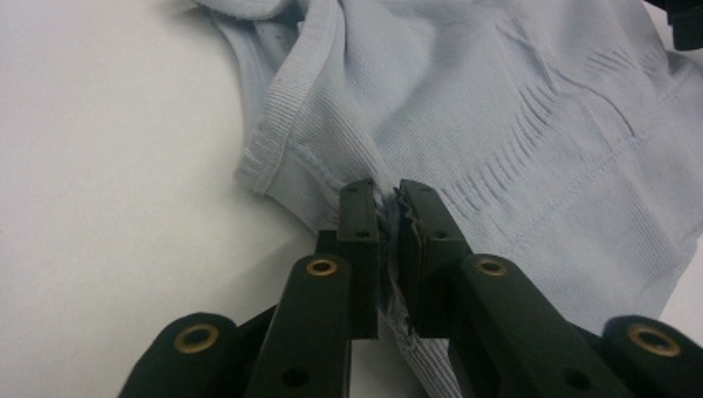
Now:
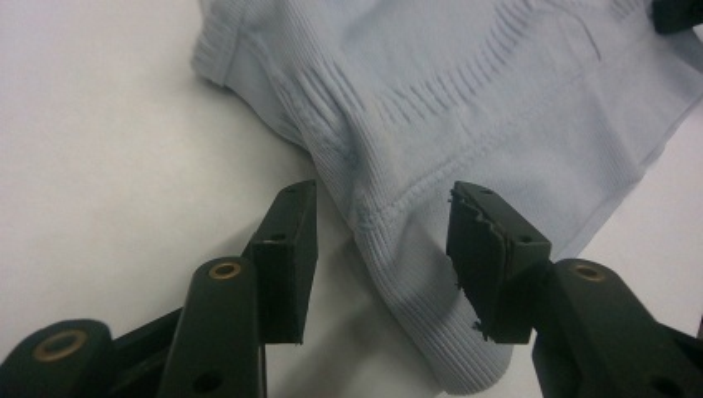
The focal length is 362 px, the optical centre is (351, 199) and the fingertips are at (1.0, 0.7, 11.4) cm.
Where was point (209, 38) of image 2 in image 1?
[256, 153]
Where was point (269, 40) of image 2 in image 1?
[319, 152]
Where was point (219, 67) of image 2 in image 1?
[264, 177]
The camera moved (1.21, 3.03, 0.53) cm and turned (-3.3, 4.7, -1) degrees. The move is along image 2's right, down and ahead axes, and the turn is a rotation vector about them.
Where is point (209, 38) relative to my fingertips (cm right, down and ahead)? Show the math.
In image 1: (256, 153)
Lens distortion: small
Without the rotation = (256, 153) rotated by (3.3, -4.7, 1) degrees = (223, 128)
Disparity in y = 128 − 38 = 90 px
Pixels from centre = 128 − 199 = -71 px
Depth = (focal length × move down − pixels from centre × move ahead) ÷ disparity = (362 × 3.03 − (-71) × 0.53) ÷ 90 = (1096.86 − (-37.63)) ÷ 90 = 1134.49 ÷ 90 = 12.6 cm
Right of the camera = (x − centre x) × depth ÷ focal length = (209 − 351) × 12.6 ÷ 362 = -4.9 cm
Down from the camera = (y − centre y) × depth ÷ focal length = (38 − 199) × 12.6 ÷ 362 = -5.6 cm
From the fingertips = (right, down, depth) − fingertips = (-4.9, -5.6, 12.6) − (1.0, 0.7, 11.4) = (-5.9, -6.3, 1.2) cm
Between the fingers? no
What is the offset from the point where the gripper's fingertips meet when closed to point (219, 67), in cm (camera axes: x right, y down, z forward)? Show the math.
In image 1: (264, 177)
Lens distortion: small
Without the rotation = (264, 177) rotated by (3.3, -4.7, 1) degrees = (232, 153)
Disparity in y = 153 − 67 = 86 px
Pixels from centre = 153 − 199 = -46 px
Depth = (focal length × move down − pixels from centre × move ahead) ÷ disparity = (362 × 3.03 − (-46) × 0.53) ÷ 86 = (1096.86 − (-24.38)) ÷ 86 = 1121.24 ÷ 86 = 13.0 cm
Right of the camera = (x − centre x) × depth ÷ focal length = (219 − 351) × 13.0 ÷ 362 = -4.7 cm
Down from the camera = (y − centre y) × depth ÷ focal length = (67 − 199) × 13.0 ÷ 362 = -4.7 cm
From the fingertips = (right, down, depth) − fingertips = (-4.7, -4.7, 13.0) − (1.0, 0.7, 11.4) = (-5.7, -5.4, 1.6) cm
Between the fingers? no
